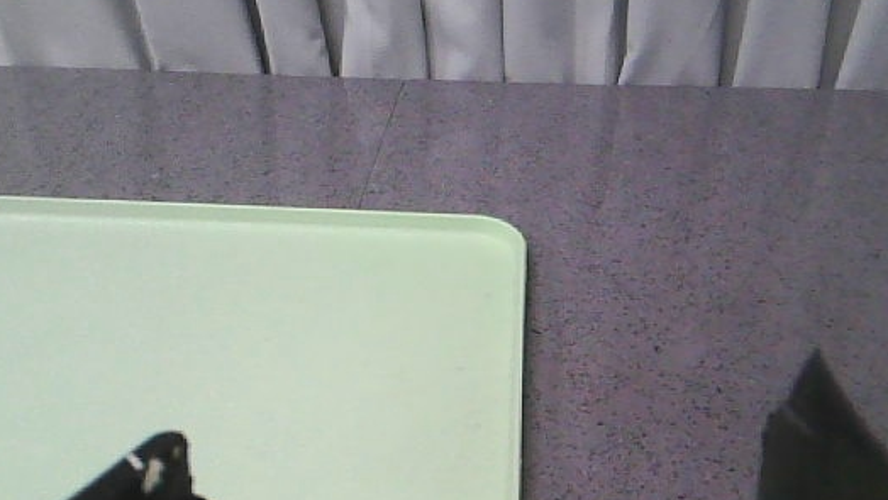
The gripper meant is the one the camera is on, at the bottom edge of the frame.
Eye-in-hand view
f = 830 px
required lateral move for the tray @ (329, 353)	left
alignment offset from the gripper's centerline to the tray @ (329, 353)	left 3 inches and down 5 inches
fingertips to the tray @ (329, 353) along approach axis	12 inches
